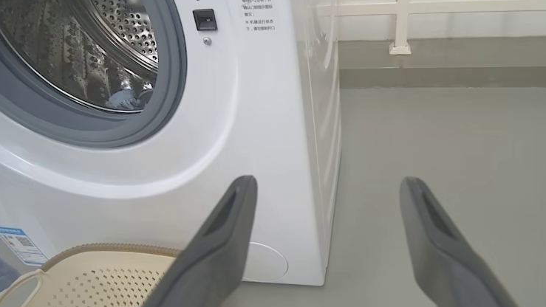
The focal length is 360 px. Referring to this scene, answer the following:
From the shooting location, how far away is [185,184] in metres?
0.484

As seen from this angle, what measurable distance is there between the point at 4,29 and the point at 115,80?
0.512ft

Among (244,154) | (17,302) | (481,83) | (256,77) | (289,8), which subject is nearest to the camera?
(289,8)

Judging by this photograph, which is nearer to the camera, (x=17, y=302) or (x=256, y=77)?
(x=256, y=77)

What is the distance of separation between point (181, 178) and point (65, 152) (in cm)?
17.1

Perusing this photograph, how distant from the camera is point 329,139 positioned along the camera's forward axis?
586mm

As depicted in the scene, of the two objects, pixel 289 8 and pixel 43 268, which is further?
pixel 43 268

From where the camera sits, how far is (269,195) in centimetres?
46.4

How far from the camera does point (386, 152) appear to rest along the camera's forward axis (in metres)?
0.807

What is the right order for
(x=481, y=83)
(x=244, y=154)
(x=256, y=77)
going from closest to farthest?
(x=256, y=77), (x=244, y=154), (x=481, y=83)

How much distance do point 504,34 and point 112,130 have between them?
1.138 m

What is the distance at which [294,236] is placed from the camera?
500 mm

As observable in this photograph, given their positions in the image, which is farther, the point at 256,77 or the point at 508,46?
the point at 508,46

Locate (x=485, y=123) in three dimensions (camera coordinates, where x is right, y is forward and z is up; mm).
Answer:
(517, 828, 71)

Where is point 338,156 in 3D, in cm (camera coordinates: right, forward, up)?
(13.5, 75.3, -0.7)

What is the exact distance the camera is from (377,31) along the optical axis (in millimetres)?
1076

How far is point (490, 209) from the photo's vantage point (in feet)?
2.084

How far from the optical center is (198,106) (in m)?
0.426

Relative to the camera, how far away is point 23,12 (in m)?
0.564

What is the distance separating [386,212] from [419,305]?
0.187 m

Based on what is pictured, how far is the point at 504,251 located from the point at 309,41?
483 millimetres

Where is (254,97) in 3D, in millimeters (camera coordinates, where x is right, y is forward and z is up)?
(-20, 382, 59)

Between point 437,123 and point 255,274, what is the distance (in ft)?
1.906
